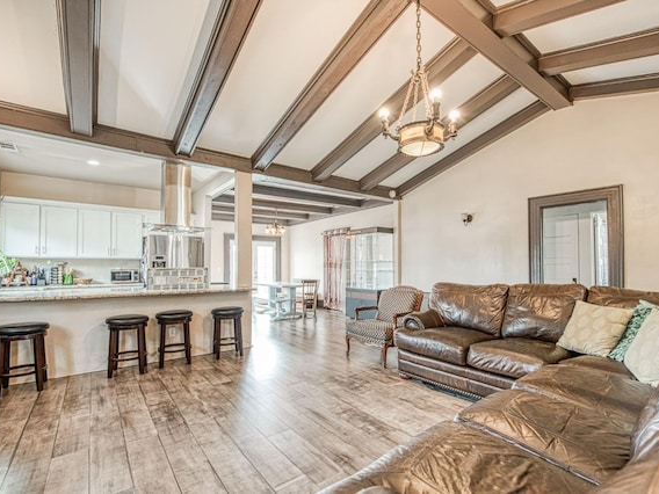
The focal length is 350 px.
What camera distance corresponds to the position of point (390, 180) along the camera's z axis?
6.74 metres

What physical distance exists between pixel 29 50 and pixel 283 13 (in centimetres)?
214

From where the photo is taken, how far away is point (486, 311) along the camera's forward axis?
3.73m

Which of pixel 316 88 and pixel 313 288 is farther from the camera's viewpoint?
pixel 313 288

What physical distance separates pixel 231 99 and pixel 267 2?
124cm

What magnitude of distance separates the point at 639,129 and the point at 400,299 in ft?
12.0

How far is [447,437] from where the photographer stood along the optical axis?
1513 mm

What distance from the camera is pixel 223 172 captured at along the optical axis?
18.8 feet

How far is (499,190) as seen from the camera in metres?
5.51

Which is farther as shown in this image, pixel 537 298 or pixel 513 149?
pixel 513 149

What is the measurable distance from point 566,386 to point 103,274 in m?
7.08

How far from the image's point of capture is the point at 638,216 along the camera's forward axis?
4.15 m

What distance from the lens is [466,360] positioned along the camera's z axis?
125 inches

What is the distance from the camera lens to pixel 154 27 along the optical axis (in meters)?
2.90

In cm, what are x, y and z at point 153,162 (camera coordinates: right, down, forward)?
(-260, -125, 525)

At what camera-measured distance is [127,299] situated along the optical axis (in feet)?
14.3

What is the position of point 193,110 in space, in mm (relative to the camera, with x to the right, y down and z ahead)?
(-1423, -1430, 3686)

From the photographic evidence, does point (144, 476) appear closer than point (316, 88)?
Yes

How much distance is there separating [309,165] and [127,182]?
11.1 ft

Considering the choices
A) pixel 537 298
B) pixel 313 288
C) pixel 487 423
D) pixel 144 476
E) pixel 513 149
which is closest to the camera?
pixel 487 423

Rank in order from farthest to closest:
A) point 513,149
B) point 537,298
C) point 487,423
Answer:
point 513,149, point 537,298, point 487,423

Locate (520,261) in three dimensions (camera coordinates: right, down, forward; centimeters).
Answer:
(295, 22, 523)

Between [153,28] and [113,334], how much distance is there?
3.14m
